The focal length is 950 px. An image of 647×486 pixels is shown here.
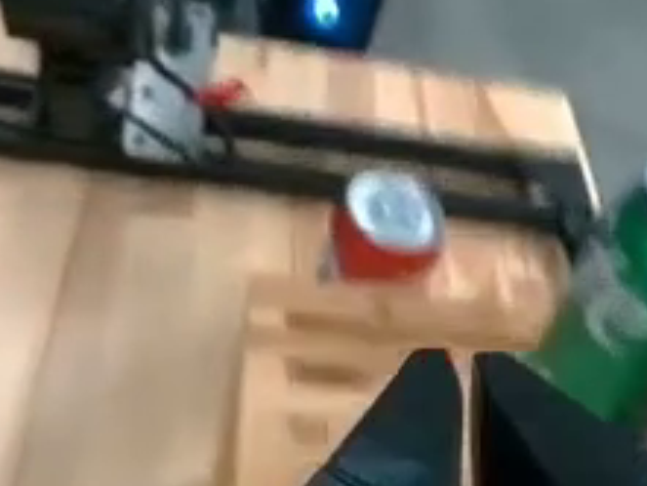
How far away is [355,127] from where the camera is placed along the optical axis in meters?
0.737

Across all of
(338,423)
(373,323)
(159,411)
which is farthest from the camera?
(159,411)

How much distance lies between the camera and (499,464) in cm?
8.7

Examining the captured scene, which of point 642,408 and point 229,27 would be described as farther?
point 229,27

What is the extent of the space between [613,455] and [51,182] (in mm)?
616

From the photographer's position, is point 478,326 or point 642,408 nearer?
point 642,408

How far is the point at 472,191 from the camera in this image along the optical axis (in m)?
0.723

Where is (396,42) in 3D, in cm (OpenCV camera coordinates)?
(19.2, -51.5, 243.4)

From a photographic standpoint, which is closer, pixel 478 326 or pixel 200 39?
pixel 478 326

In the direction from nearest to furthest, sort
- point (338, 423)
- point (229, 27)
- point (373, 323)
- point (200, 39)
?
point (338, 423) → point (373, 323) → point (200, 39) → point (229, 27)

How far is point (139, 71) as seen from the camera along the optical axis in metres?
0.701

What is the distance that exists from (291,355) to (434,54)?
7.040ft

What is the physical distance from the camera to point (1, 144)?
0.654 meters

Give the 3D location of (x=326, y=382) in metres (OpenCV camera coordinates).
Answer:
(0.002, 0.054, 0.374)

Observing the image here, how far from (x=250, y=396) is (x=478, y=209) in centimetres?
38.1

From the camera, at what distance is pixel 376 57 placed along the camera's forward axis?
2.371 meters

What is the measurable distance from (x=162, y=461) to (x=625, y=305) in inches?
12.06

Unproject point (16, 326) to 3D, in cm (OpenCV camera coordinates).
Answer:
(-17.8, 4.8, 56.7)

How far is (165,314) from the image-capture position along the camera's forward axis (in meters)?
0.595

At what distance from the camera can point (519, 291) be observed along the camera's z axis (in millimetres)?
663

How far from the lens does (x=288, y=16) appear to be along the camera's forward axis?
7.153ft

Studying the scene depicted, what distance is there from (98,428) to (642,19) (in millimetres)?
2633

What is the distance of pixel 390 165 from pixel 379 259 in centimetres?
23.6
